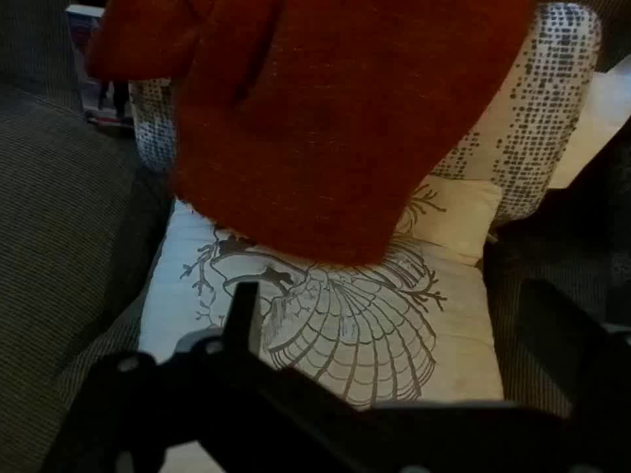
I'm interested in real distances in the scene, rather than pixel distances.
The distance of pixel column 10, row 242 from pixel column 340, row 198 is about 44 cm.
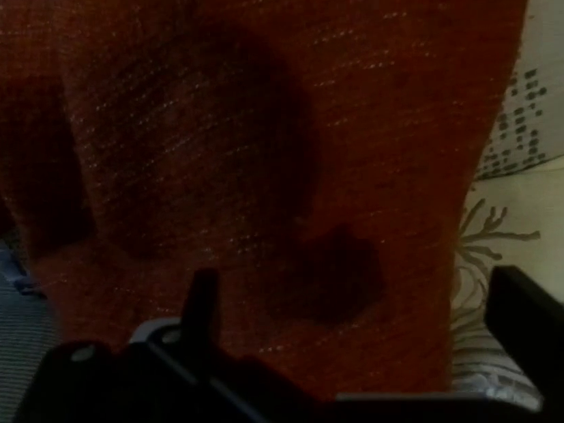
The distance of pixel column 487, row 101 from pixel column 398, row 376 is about 15 cm.
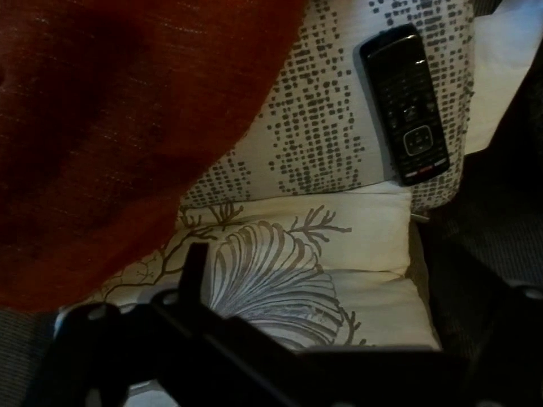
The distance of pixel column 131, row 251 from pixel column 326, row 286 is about 20 cm.
